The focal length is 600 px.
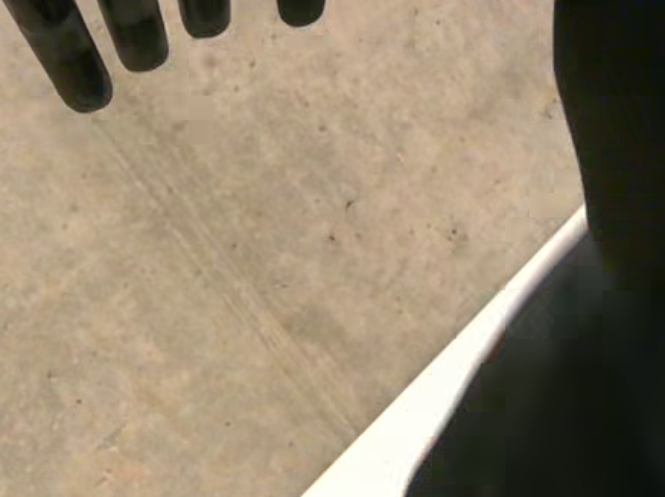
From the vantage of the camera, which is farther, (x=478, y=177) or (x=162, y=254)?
(x=478, y=177)

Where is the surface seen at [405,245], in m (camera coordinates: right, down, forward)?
(0.072, -0.003, 0.595)

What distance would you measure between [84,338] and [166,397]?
82 millimetres

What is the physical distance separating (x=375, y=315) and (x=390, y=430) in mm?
109

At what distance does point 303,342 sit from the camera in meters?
0.541

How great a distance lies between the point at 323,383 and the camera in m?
0.542

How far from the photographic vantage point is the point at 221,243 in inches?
20.71

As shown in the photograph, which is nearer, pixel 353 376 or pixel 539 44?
pixel 353 376

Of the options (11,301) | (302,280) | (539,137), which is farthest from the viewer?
(539,137)

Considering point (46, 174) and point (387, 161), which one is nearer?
point (46, 174)

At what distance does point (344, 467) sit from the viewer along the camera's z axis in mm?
510

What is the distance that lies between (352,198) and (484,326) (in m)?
0.174

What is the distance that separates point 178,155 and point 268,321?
0.549ft

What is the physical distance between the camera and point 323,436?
0.535 meters

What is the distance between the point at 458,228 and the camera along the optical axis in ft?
2.037

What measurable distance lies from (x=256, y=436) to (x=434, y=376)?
6.58 inches

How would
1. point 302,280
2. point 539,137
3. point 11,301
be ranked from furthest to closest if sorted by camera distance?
1. point 539,137
2. point 302,280
3. point 11,301

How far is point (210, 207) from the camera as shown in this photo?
0.527 meters

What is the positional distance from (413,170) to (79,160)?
31.8 cm

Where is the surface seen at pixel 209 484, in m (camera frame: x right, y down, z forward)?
(-0.101, 0.193, 0.493)

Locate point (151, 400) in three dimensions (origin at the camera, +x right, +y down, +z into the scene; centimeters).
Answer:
(-14.7, 12.4, 48.6)

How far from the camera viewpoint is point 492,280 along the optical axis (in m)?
0.626

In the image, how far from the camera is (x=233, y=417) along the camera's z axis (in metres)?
0.508
